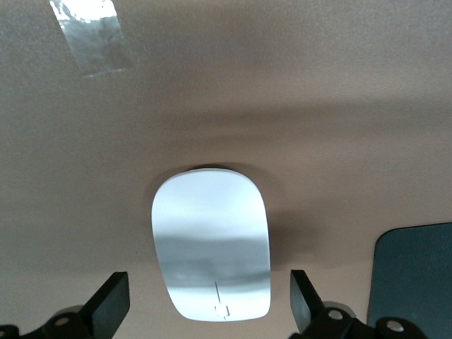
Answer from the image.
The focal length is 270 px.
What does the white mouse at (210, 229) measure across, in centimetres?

I'd say 6.1 cm.

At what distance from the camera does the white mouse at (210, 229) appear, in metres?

Roughly 0.142 m.

